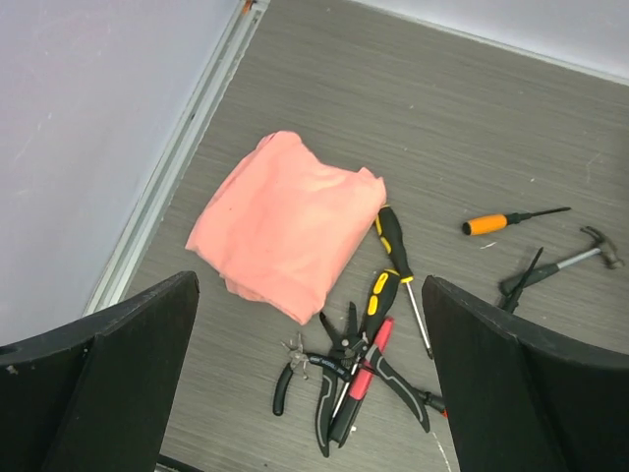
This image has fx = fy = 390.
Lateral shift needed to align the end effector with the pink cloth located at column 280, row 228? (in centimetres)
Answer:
Estimate: 4.2 centimetres left.
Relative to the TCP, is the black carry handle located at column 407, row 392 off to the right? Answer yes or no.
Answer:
yes
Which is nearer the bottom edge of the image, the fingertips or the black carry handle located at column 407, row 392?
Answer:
The black carry handle located at column 407, row 392 is closer to the bottom edge than the fingertips.
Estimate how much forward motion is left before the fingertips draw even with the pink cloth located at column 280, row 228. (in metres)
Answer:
0.233 metres more.
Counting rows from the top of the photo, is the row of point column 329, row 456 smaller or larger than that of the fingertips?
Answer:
The row number is larger for point column 329, row 456.
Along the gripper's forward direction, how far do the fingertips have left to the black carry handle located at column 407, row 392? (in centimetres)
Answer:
Looks like 5.4 centimetres.
